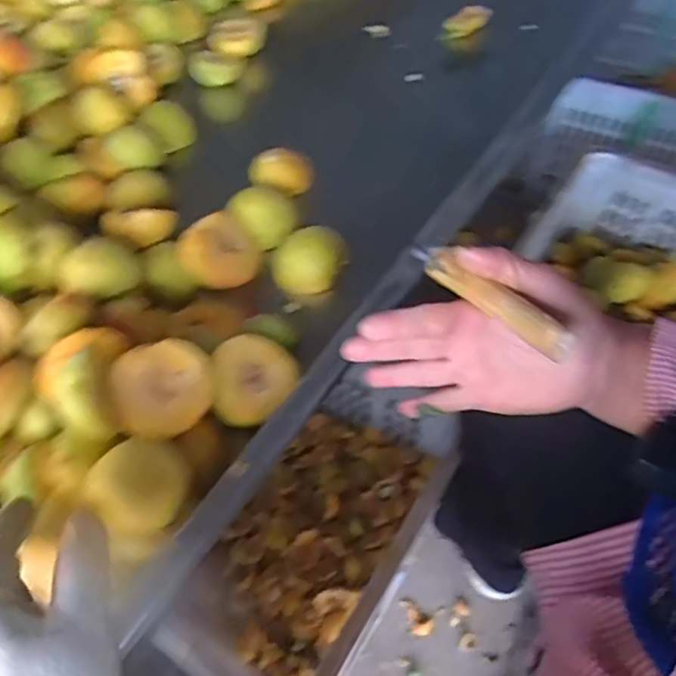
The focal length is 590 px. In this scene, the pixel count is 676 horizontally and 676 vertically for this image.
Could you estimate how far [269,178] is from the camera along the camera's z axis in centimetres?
62.4

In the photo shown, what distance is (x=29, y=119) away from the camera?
63.2 cm

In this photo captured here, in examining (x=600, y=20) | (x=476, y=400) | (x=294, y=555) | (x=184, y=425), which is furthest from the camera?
(x=600, y=20)

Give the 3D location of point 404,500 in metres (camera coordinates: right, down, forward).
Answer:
(0.083, 0.202, 0.730)

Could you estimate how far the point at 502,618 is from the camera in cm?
76.6

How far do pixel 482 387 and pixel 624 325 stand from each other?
0.310 feet

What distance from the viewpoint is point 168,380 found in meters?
0.44

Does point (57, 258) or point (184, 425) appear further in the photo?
point (57, 258)

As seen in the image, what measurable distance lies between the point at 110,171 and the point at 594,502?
0.59m

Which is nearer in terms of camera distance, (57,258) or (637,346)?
(637,346)

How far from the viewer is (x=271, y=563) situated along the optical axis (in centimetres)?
70.1

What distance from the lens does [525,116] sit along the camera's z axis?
3.524 feet

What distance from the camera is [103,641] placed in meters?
0.26

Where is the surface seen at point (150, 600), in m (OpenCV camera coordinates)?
(-0.129, 0.181, 0.404)

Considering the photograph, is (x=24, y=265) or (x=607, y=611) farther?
(x=24, y=265)

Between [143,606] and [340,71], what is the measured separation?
2.126 ft

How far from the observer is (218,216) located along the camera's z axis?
22.58 inches

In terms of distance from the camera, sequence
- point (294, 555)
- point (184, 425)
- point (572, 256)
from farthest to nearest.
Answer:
1. point (572, 256)
2. point (294, 555)
3. point (184, 425)

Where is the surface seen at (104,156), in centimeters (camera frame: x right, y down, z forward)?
(-25.6, -19.9, 64.3)

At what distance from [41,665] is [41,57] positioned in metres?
0.70

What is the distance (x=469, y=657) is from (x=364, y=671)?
13.4 centimetres

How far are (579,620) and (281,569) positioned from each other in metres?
0.41

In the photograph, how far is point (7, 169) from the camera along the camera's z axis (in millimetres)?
585
